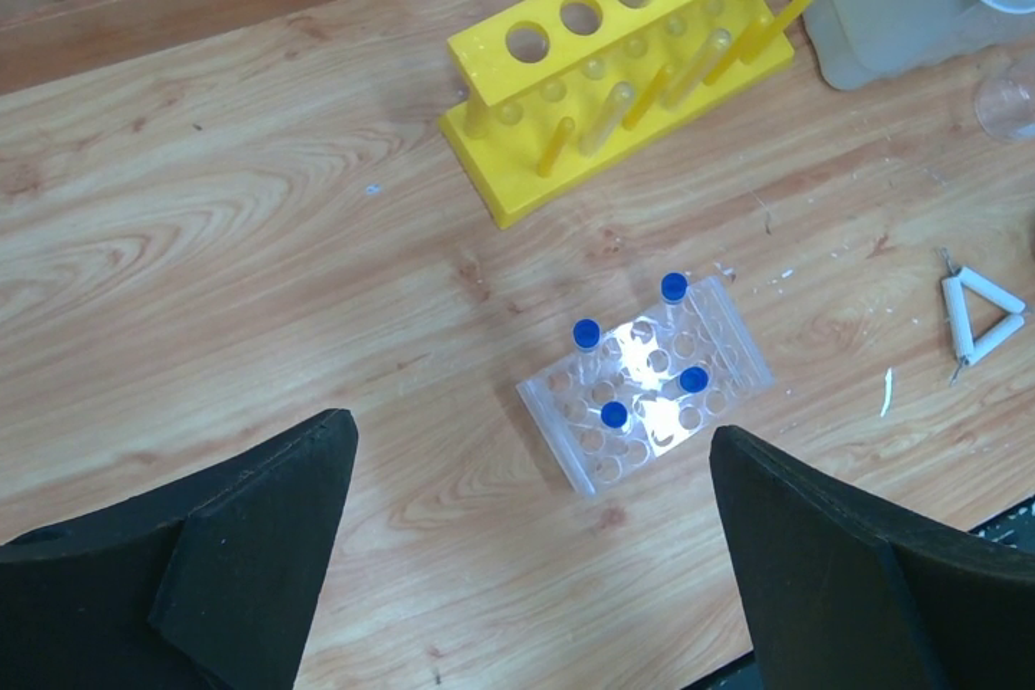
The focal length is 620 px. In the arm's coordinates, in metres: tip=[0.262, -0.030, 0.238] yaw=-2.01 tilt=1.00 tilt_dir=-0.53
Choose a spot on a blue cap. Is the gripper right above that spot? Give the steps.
Blue cap: at (613, 410)
Going straight down, the gripper lands at: (479, 425)
Error right in the image ≈ 0.061 m
Error up in the image ≈ 0.010 m
Image right, in the arm's axes = (cos(yaw), sin(yaw)) = (cos(-2.01), sin(-2.01)) = (-0.425, -0.905)
Image up, in the arm's axes = (-sin(yaw), cos(yaw)) = (0.905, -0.425)
Move = error right × image right + error up × image up = 0.061 × (-0.425, -0.905) + 0.010 × (0.905, -0.425) = (-0.017, -0.059) m
New position = tip + move = (0.262, -0.030) + (-0.017, -0.059) = (0.245, -0.089) m
Length of the move = √((-0.017)² + (-0.059)²) = 0.061 m
Lined up (within 0.02 m)? 0.061 ≥ 0.02, so no
